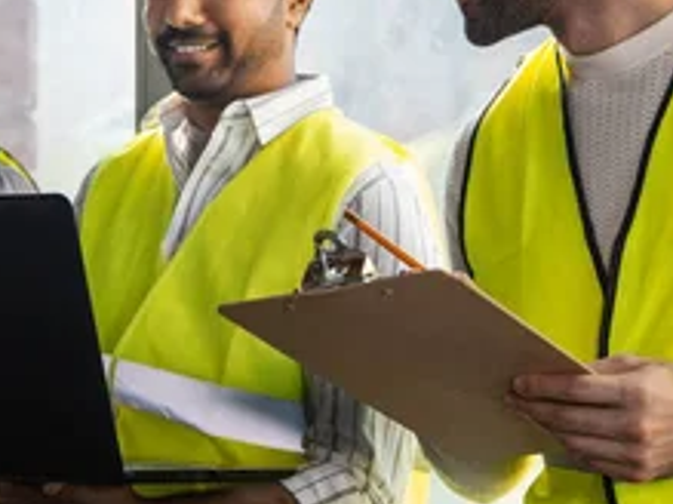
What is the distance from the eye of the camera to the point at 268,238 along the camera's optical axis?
224 centimetres

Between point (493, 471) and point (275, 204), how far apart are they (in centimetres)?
47

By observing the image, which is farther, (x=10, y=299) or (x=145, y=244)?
(x=145, y=244)

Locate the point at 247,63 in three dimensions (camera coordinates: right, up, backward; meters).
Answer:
(-0.11, 0.23, -2.38)

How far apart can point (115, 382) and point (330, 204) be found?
330mm

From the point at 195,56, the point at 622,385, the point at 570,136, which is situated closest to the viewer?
the point at 622,385

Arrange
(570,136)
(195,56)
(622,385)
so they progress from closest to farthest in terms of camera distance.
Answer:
(622,385)
(570,136)
(195,56)

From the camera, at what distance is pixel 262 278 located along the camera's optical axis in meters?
2.20

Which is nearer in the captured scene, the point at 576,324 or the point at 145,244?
the point at 576,324

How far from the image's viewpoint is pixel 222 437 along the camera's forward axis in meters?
2.21

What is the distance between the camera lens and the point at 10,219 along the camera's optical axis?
6.02 ft

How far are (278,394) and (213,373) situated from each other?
82 millimetres

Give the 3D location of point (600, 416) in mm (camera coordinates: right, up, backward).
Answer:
(215, -134, -1621)

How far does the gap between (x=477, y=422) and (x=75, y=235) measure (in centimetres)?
41

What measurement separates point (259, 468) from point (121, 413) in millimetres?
242

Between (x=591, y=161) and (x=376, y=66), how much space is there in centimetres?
102

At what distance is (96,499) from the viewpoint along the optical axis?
2095mm

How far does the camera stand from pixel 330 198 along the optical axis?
2.22 m

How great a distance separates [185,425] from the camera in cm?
225

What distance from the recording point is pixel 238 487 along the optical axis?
6.94 ft

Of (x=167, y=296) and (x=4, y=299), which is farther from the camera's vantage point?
(x=167, y=296)

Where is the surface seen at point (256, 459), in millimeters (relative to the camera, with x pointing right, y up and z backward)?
(-90, -232, -2215)

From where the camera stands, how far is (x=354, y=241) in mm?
2175
